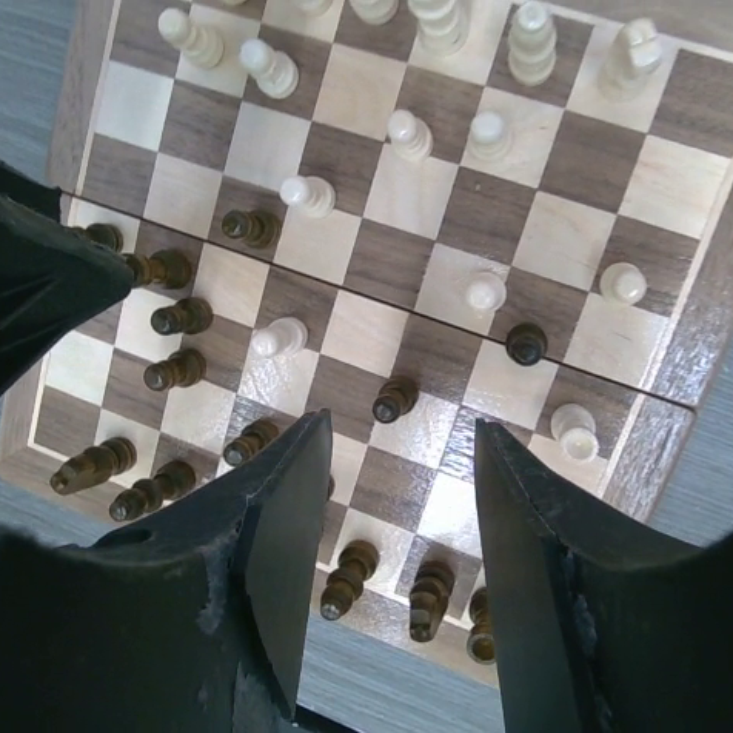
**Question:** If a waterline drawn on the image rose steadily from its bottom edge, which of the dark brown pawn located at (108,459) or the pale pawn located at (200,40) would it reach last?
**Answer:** The pale pawn.

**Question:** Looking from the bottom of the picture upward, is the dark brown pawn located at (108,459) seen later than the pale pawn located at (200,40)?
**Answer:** No.

